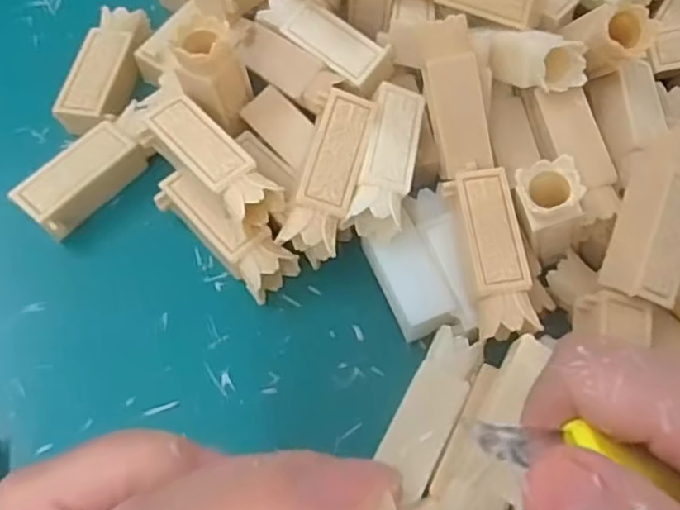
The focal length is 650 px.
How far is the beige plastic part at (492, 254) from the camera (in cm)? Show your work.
Edges: (472, 170), (512, 334)
True size: about 6.3 cm
Size in pixels = sqrt((512 - 472)^2 + (334 - 170)^2) = 169 px
Distance = focal length * true size / size in pixels = 650 * 6.3 / 169 = 24.2 cm
